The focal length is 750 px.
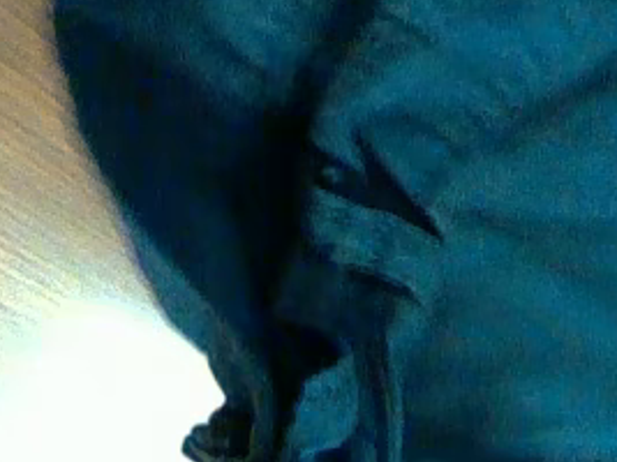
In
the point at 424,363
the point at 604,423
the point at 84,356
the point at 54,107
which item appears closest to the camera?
the point at 54,107

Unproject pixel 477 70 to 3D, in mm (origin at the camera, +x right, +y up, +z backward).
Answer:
(32, 31, -147)

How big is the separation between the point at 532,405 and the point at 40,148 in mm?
126

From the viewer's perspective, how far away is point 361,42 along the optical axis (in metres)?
0.136

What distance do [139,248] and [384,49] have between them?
0.058 metres

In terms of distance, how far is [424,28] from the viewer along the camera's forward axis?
139mm

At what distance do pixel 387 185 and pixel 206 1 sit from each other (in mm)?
50

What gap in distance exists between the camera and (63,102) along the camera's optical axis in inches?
4.81

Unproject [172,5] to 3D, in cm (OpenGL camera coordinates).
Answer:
(-2.3, 3.7, -12.4)

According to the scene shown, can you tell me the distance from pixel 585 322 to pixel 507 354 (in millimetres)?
22

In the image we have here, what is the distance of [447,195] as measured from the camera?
6.12 inches

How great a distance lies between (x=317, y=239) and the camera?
0.147 metres

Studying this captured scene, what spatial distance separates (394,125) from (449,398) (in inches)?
2.68

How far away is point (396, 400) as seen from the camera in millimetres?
170

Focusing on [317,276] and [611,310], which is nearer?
[317,276]

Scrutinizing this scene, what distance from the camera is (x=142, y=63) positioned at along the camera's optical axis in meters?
0.126

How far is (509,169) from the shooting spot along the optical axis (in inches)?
6.24

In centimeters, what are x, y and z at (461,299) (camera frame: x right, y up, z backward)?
(3.3, -1.5, -16.7)

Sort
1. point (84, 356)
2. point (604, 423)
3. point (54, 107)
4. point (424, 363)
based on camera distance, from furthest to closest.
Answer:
point (604, 423) → point (424, 363) → point (84, 356) → point (54, 107)

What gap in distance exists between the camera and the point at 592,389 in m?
0.188

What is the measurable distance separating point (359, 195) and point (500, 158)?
32 mm

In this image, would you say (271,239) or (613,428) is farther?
(613,428)
